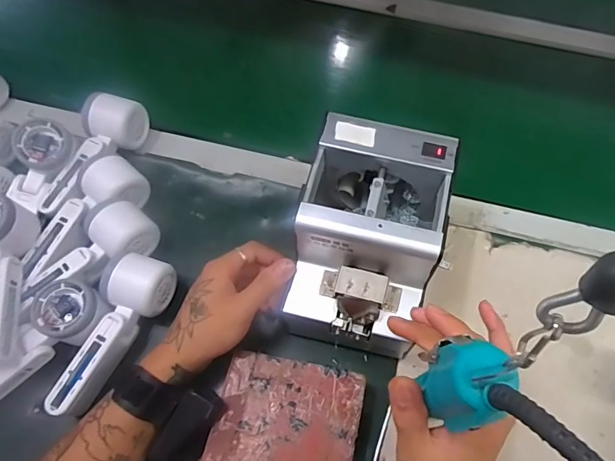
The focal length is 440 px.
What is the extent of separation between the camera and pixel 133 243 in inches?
19.02

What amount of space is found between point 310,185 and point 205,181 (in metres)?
0.204

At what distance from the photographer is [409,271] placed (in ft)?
1.316

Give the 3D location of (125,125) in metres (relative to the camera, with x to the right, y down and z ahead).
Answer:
(-0.207, -0.118, 0.544)

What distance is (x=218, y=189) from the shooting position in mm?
550

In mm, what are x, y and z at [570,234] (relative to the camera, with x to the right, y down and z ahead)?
(312, 5, 503)

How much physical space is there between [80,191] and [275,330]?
25.8 centimetres

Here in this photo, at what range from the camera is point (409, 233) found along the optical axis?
0.356 meters

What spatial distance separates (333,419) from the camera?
0.386 metres

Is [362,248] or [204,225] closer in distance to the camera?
[362,248]

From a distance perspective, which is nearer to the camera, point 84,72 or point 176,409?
point 176,409

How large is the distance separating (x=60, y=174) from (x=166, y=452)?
320 millimetres

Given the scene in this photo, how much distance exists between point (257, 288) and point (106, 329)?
0.154 meters

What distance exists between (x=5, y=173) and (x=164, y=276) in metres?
0.219

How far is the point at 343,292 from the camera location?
0.385 meters

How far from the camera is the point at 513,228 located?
1.681 feet

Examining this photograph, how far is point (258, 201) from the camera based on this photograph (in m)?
0.540

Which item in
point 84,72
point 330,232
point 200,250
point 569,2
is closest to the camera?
point 330,232

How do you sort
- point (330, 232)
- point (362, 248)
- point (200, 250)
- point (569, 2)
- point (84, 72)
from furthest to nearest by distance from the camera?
point (569, 2)
point (84, 72)
point (200, 250)
point (362, 248)
point (330, 232)

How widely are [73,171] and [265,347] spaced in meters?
0.286

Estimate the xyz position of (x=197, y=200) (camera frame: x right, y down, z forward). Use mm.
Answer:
(-128, -33, 542)

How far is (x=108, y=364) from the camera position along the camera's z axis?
17.17 inches
